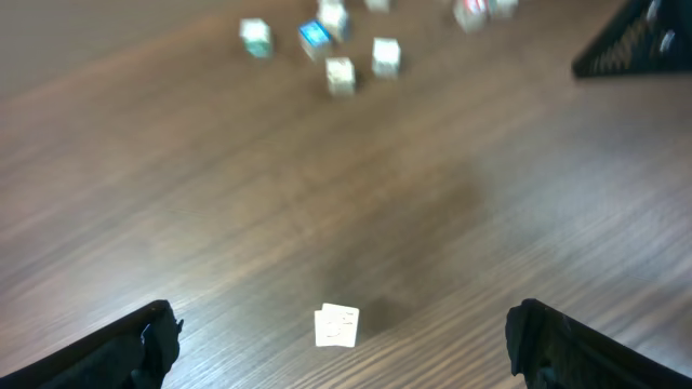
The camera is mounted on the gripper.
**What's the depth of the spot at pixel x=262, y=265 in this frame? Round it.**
0.39 m

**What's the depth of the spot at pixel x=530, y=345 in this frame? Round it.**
0.09 m

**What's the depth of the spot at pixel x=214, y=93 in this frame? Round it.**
0.47 m

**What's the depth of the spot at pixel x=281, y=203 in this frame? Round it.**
0.41 m

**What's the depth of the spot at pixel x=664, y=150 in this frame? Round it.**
0.43 m

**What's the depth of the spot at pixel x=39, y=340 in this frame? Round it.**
0.37 m

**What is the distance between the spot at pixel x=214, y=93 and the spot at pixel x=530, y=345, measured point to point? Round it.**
0.47 m

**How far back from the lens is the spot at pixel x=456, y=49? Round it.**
0.49 m

